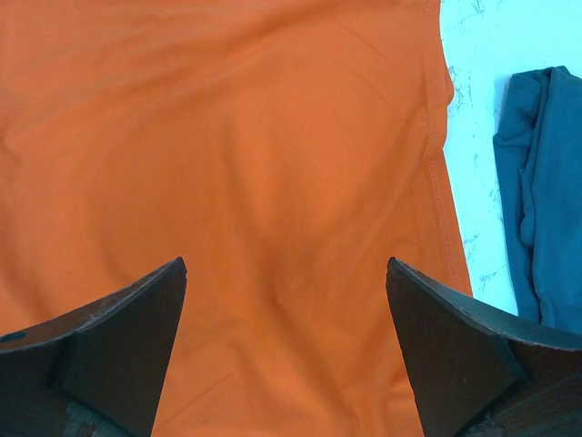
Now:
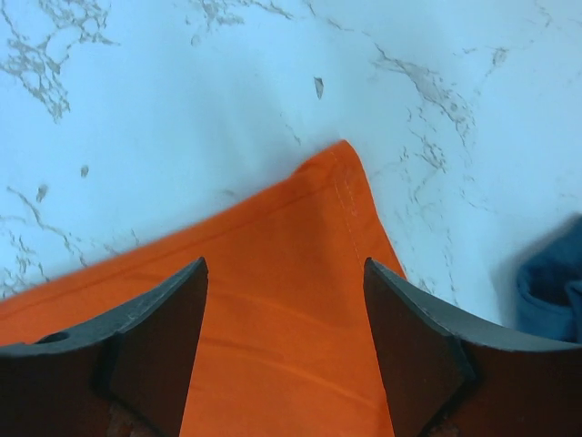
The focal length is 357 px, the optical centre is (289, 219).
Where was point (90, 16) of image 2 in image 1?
out of view
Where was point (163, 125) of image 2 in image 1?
out of view
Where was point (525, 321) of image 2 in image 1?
[510, 96]
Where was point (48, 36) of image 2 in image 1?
out of view
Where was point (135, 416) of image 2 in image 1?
on the gripper
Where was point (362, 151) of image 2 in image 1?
out of view
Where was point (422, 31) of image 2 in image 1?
out of view
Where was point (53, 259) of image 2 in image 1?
out of view
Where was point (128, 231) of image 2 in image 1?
out of view
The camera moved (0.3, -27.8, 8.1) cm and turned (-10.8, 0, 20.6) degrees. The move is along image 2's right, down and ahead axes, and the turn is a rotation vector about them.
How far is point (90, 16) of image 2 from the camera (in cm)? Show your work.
In image 1: out of view, so can't triangulate
Depth ≈ 19.9 cm
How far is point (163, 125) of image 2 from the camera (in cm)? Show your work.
In image 1: out of view, so can't triangulate
Depth ≈ 20.1 cm
